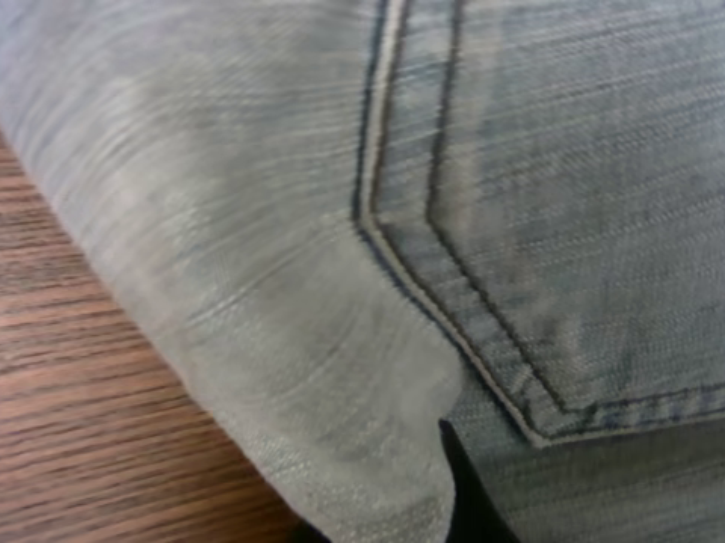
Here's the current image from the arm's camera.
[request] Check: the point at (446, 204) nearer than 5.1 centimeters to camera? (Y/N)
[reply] N
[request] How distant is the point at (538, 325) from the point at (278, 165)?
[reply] 6.6 centimeters
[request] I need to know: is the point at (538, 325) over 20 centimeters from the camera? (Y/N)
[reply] N
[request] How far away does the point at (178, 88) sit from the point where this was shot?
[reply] 9.2 centimeters
